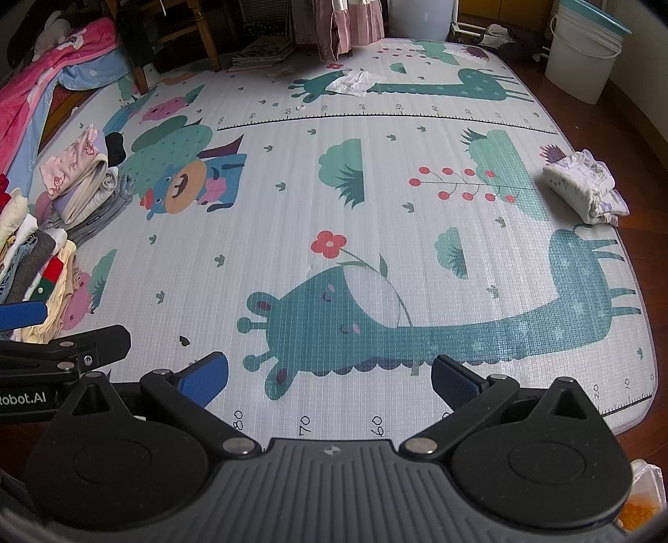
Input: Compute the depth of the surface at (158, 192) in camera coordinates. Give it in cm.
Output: 65.4 cm
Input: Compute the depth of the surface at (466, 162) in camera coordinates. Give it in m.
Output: 0.605 m
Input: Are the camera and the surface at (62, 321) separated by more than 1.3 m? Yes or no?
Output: No
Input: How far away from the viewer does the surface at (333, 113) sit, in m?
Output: 0.720 m
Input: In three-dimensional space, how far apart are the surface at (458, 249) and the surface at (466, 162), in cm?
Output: 24.3 cm
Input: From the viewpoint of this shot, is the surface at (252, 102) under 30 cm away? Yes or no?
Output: No
